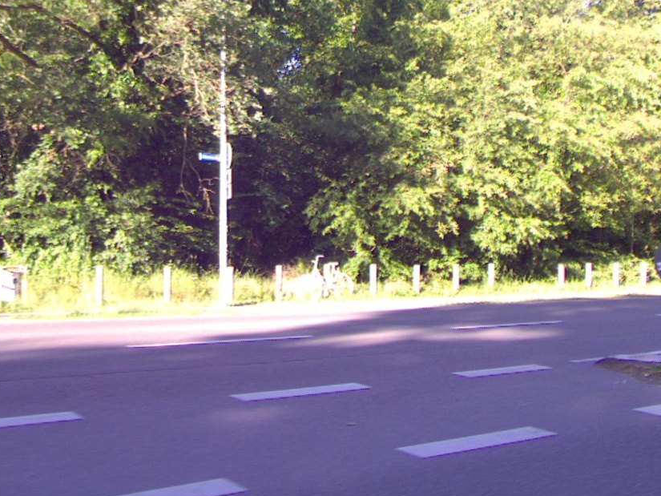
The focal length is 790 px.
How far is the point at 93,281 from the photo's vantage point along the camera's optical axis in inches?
731

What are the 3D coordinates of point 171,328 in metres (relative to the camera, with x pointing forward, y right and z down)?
(11.06, -2.25, 1.11)

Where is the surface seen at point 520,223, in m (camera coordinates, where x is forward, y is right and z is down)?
(25.54, 5.57, -0.73)

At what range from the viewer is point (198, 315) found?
41.7 feet

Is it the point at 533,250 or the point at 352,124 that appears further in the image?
the point at 533,250

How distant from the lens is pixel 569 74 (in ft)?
88.7

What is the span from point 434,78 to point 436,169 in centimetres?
288

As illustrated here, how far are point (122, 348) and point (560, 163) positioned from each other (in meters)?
22.2

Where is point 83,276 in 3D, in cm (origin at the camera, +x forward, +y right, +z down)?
(1824, -590, 67)

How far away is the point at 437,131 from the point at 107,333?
1688 centimetres

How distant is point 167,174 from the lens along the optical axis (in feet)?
82.3

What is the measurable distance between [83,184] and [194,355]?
42.0 feet

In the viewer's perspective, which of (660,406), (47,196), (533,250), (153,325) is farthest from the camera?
(533,250)

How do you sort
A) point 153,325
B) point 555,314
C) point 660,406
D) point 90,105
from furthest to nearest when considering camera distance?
point 90,105
point 555,314
point 153,325
point 660,406

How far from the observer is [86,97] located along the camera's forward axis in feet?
55.7

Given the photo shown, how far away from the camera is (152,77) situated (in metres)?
21.9

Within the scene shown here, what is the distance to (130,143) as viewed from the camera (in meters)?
21.3

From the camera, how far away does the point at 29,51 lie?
61.0 ft

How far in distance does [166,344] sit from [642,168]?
22917mm

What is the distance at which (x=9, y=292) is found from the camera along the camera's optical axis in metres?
16.8

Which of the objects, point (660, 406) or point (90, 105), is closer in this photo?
point (660, 406)

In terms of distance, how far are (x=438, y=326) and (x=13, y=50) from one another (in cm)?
1231

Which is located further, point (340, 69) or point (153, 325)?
point (340, 69)
